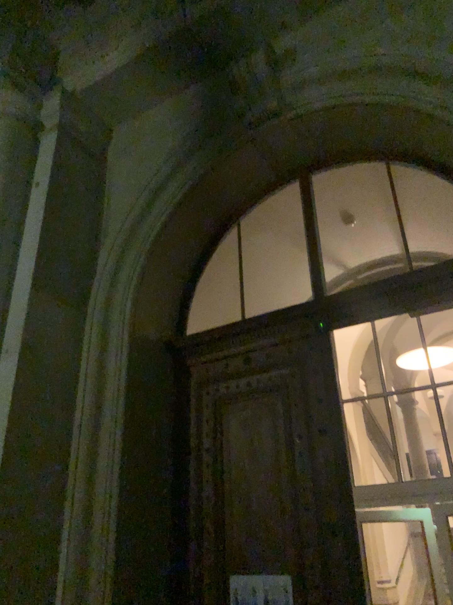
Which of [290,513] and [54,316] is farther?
[54,316]

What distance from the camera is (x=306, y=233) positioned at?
12.4ft

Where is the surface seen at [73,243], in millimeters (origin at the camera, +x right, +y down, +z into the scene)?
(-1182, -409, 3926)

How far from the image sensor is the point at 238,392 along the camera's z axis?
3.63 m

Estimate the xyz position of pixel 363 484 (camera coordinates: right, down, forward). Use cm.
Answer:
(79, 108, 291)

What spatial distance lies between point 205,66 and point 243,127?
25.8 inches

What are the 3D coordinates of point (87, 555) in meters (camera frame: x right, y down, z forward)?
(-0.81, 1.52, 2.96)

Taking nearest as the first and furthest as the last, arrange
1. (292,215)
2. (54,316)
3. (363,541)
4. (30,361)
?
(363,541) → (30,361) → (54,316) → (292,215)

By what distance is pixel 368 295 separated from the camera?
3.25 meters

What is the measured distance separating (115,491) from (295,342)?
1.50 metres

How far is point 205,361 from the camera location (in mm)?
3840

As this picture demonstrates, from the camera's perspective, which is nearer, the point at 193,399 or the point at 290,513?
the point at 290,513

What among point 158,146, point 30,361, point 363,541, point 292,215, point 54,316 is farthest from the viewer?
point 292,215

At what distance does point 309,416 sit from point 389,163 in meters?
1.93

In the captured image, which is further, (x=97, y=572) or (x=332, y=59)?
(x=332, y=59)

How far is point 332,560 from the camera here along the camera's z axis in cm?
285

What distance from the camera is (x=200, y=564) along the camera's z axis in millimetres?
3256

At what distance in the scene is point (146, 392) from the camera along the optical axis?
12.0 ft

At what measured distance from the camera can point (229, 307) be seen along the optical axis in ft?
15.9

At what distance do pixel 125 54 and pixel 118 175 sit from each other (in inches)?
37.3

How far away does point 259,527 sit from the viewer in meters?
3.18

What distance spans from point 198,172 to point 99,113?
1.15 metres

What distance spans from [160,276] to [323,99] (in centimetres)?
176
